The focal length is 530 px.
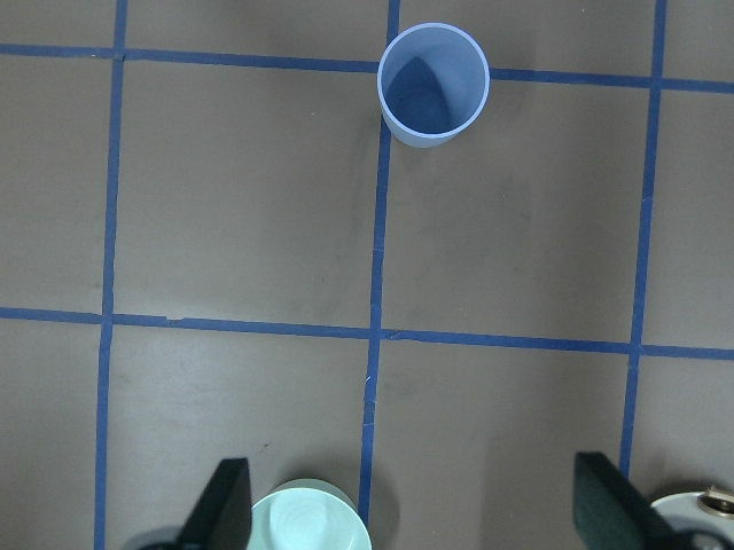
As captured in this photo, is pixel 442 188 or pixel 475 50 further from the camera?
pixel 442 188

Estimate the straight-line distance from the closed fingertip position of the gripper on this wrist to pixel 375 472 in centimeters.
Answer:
35.2

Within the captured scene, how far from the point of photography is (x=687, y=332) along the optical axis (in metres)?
0.479

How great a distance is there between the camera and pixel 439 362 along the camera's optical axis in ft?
1.583

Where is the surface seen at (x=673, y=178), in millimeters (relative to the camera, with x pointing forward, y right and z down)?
(472, 267, -83)

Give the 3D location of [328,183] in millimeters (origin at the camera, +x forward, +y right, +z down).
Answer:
(475, -41, -78)

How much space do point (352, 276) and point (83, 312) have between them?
249 millimetres

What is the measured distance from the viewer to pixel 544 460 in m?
0.486

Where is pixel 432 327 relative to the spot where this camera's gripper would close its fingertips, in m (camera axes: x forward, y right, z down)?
(0.321, 0.043, -0.009)

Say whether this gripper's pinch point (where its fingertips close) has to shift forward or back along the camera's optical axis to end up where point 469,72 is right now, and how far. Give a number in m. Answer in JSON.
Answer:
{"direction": "forward", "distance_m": 0.232}

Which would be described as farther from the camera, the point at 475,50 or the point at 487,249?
the point at 487,249

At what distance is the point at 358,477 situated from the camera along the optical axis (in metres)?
0.489

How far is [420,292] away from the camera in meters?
0.480

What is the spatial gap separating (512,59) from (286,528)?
473 mm

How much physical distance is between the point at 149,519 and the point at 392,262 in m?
0.330

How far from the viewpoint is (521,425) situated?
1.591 ft

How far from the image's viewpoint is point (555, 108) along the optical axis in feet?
1.540

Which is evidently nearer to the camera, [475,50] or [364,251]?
[475,50]

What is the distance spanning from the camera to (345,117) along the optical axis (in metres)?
0.472

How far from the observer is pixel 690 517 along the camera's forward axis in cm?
48.1

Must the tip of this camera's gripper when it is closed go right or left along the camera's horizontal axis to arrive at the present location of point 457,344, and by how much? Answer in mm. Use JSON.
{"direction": "right", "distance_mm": 65}

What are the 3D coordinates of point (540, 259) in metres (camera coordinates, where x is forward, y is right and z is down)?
(0.477, 0.150, -0.011)

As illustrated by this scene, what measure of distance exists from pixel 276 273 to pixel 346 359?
101mm

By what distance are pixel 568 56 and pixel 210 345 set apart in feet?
1.350

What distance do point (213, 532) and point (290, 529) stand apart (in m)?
0.423
